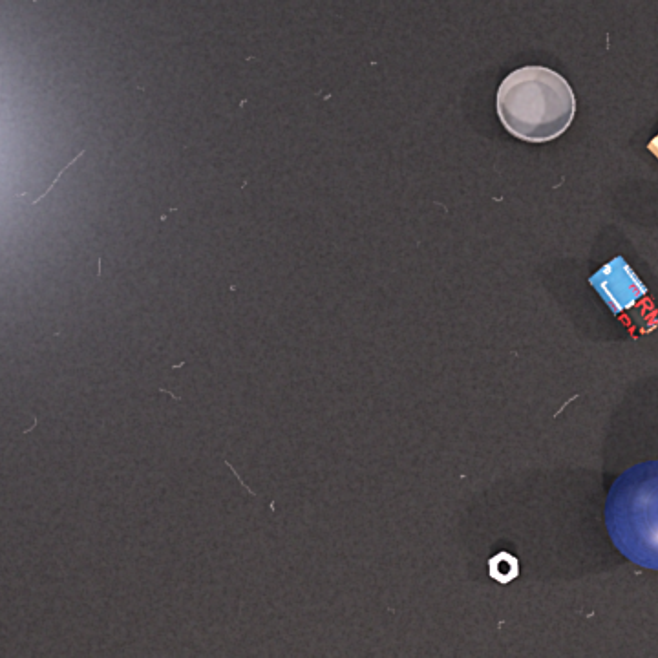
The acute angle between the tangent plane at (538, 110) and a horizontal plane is 0°.
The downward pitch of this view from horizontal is 78°.
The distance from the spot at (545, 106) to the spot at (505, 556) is 30.6 centimetres.
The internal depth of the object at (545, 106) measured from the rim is 1.1 centimetres.
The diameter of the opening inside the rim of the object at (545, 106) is 5.0 centimetres.
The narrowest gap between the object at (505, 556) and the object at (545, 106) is 27.4 centimetres.
